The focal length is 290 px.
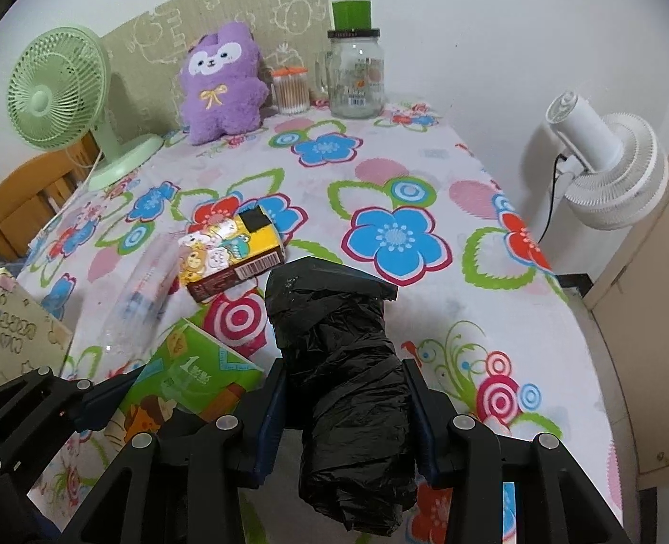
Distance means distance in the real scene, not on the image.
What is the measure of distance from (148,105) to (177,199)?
370mm

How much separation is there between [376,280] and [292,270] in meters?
0.035

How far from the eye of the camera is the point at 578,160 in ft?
1.275

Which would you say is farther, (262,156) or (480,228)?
(262,156)

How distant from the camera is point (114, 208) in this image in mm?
315

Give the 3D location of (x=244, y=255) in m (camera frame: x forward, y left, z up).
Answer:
(0.186, 0.059, 0.011)

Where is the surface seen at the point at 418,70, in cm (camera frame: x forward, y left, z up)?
(44.0, -15.3, 38.3)

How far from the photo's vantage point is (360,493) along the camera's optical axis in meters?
0.062

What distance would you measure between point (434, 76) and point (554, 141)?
0.355 meters

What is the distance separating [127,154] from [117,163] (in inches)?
1.09

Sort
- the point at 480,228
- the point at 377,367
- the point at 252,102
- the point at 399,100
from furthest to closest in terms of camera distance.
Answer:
the point at 399,100 > the point at 252,102 > the point at 480,228 > the point at 377,367

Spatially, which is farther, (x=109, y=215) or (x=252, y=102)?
(x=252, y=102)

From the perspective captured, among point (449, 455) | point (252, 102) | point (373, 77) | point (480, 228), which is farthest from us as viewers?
point (252, 102)

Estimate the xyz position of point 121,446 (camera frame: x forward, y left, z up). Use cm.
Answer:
(8.4, 9.4, -7.3)

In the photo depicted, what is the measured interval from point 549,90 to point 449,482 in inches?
28.90

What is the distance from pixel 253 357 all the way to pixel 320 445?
0.099 m

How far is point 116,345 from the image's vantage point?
0.172 metres

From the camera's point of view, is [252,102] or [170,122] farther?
[170,122]

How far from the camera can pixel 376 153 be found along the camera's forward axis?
1.015ft

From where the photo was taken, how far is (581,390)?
0.403 ft

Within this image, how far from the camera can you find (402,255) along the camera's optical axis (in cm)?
20.5

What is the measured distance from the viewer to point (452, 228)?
0.221 m

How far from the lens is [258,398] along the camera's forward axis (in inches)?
3.47
